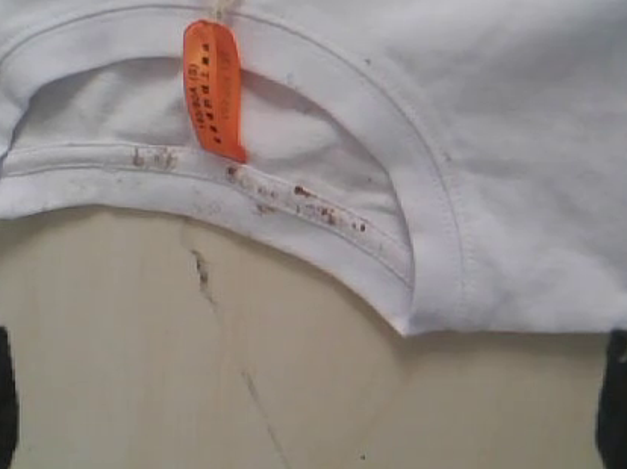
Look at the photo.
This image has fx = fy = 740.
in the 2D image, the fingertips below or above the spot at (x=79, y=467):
above
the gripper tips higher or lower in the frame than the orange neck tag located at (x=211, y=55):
lower
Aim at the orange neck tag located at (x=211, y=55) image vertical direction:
up
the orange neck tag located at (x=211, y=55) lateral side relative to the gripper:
left
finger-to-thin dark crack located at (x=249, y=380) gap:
17.2 cm
